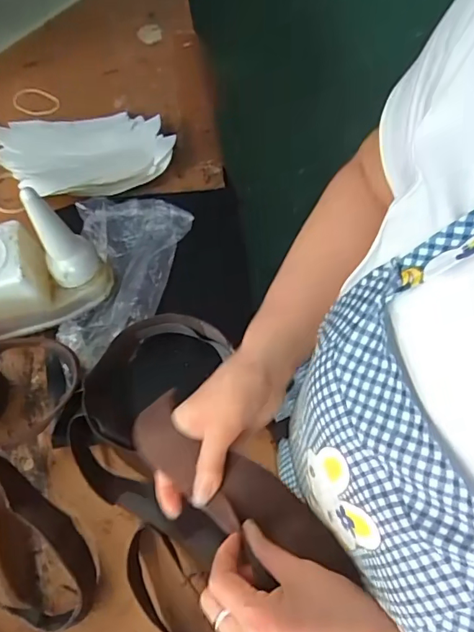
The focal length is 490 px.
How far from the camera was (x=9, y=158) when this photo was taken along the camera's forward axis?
33.61 inches

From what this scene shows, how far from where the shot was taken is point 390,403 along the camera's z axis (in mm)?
241

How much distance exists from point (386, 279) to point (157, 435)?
225 millimetres

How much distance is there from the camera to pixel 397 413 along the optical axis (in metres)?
0.24

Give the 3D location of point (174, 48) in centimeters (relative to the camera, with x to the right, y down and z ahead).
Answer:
(-12.1, -48.5, 100.0)

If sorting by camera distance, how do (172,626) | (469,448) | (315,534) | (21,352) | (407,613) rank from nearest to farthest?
1. (469,448)
2. (407,613)
3. (315,534)
4. (172,626)
5. (21,352)

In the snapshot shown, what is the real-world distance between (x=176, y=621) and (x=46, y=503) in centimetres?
22.4

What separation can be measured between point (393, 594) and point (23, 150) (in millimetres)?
872

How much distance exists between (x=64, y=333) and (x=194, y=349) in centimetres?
19.2

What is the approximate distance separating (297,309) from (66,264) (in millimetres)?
388

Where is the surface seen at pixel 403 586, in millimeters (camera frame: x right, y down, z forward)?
(85, 139, 234)

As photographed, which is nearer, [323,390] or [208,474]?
[323,390]

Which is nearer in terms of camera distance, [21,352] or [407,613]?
[407,613]

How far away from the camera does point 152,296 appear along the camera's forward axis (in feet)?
2.36

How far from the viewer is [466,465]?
209 mm

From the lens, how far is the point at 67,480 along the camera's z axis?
0.62m

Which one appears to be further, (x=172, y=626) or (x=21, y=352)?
(x=21, y=352)

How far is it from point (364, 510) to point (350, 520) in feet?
0.09

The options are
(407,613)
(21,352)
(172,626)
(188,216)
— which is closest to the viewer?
(407,613)

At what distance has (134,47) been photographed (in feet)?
3.27

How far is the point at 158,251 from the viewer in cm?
73.8

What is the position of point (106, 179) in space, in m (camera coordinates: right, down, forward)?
(-0.209, -0.209, 0.807)

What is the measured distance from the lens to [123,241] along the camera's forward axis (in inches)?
30.67
